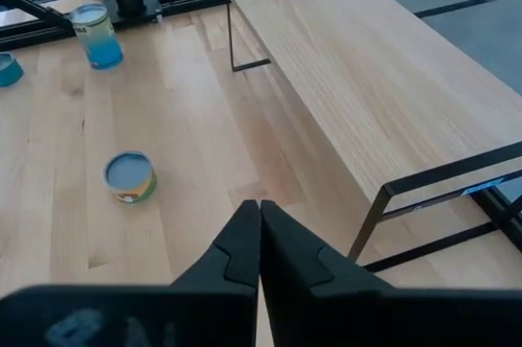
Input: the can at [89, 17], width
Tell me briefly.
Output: Side to side, the width of the can at [89, 17] is about 2.4 inches.
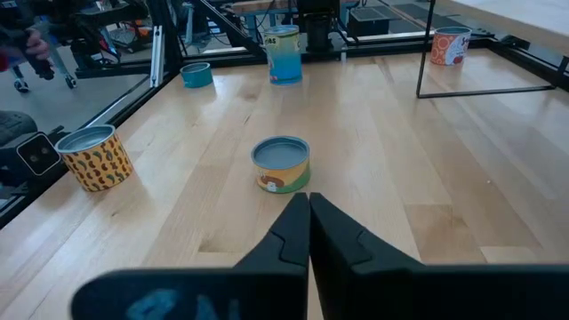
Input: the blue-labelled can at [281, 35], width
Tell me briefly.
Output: Side to side, the width of the blue-labelled can at [281, 35] is about 2.5 inches.
